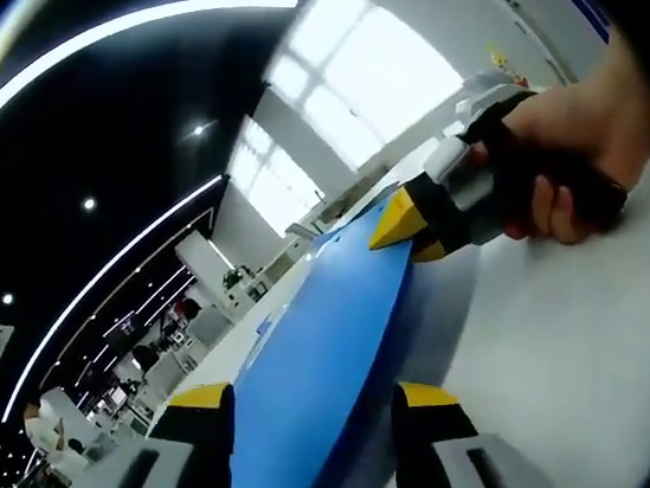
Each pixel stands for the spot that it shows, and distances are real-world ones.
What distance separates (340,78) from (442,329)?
275.0 centimetres

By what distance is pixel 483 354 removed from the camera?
112mm

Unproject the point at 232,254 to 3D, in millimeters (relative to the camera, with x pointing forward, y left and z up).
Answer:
(6472, 2499, -244)

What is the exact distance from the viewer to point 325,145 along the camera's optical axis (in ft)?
9.78

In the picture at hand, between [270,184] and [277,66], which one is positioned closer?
[277,66]

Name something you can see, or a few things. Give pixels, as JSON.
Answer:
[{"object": "blue folder", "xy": [325, 348]}, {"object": "white tabletop", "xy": [555, 372]}]

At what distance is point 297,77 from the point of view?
8.077ft

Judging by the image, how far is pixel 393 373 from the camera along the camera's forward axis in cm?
15.6

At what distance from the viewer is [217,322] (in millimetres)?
2355

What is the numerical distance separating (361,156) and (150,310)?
224.52 inches

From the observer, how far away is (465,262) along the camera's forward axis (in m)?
0.20

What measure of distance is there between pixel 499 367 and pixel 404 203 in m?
0.11

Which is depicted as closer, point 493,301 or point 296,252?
point 493,301

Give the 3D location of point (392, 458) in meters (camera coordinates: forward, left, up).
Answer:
(0.091, -0.037, -0.110)

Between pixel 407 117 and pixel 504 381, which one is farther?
pixel 407 117

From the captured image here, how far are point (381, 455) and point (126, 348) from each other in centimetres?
351.9

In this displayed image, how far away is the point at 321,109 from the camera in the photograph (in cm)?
263.3

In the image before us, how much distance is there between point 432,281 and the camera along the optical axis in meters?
0.22
